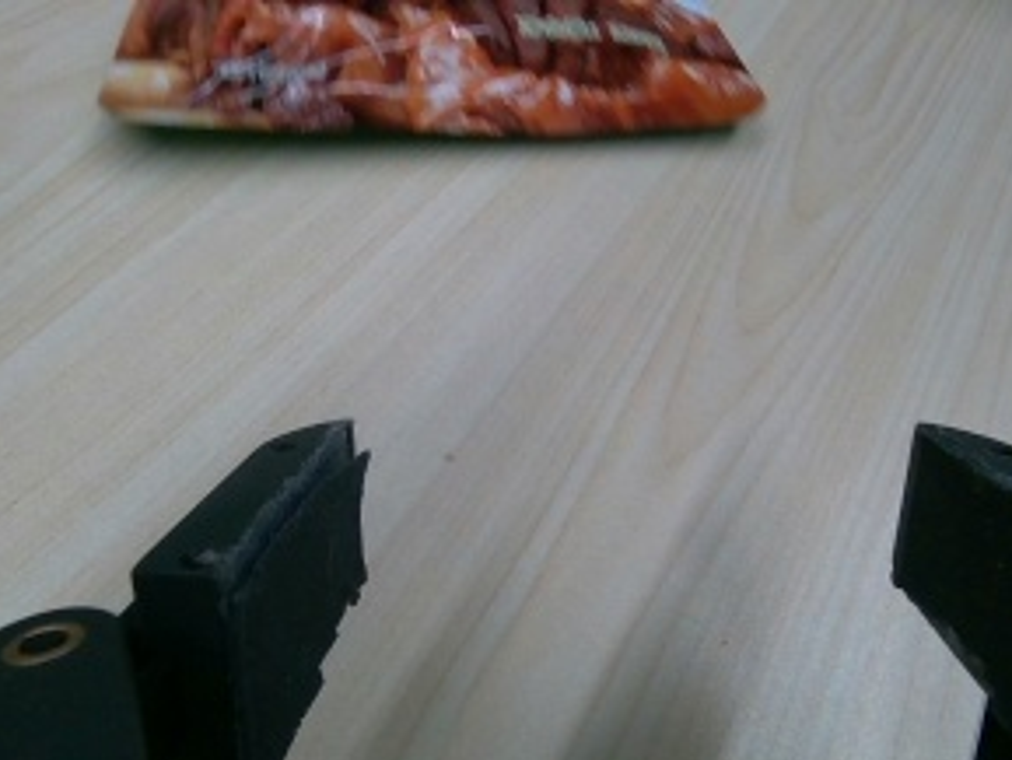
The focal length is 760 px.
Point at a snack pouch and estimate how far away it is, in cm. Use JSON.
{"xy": [488, 68], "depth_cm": 18.6}
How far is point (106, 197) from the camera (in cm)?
16.9
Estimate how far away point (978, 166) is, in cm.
21.4
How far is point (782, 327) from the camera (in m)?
0.174
